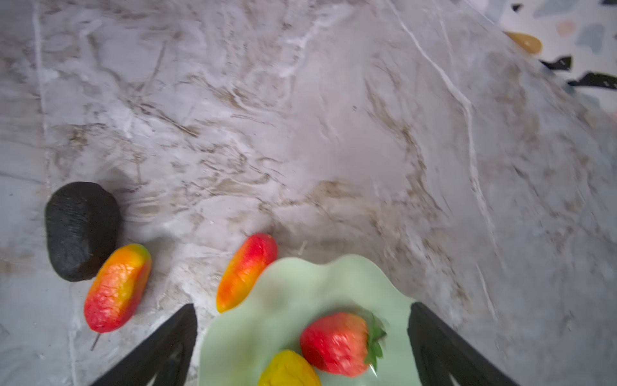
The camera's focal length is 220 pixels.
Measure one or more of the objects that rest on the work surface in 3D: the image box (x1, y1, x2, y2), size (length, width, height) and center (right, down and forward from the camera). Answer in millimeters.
1. red yellow mango: [84, 244, 152, 333]; [77, 39, 40]; [-184, 86, 218] mm
2. black avocado: [45, 182, 121, 282]; [88, 45, 45]; [-222, 35, 218] mm

